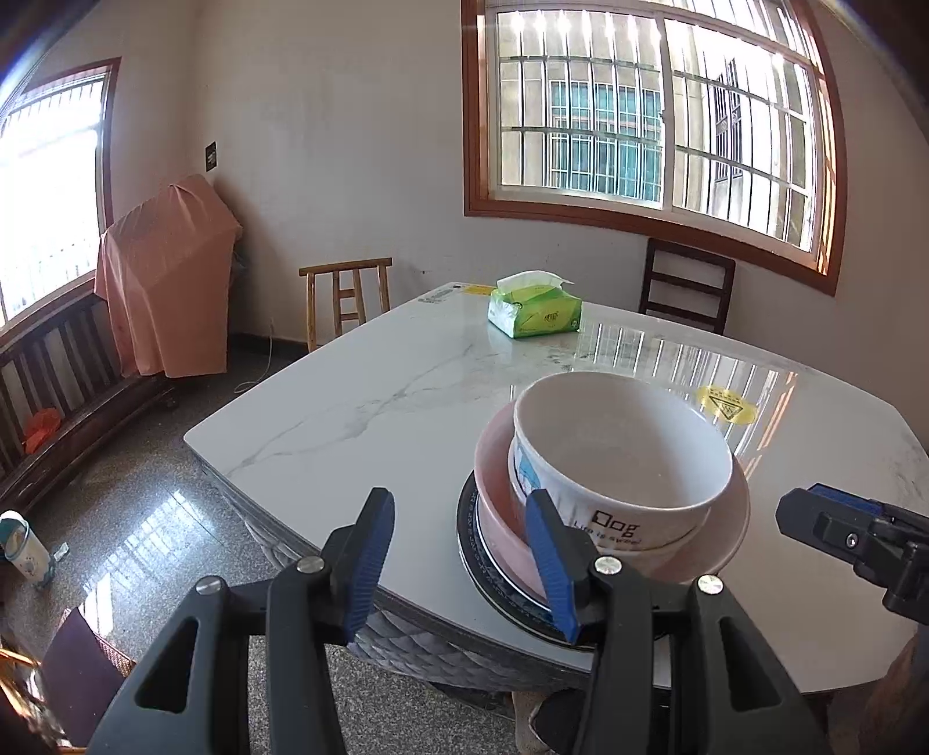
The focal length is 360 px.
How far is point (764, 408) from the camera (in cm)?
37.7
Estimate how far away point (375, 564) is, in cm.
9.0
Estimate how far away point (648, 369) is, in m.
0.471
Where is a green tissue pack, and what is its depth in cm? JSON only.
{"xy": [530, 302], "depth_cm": 53.5}
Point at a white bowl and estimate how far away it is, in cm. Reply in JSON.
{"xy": [633, 467], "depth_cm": 18.0}
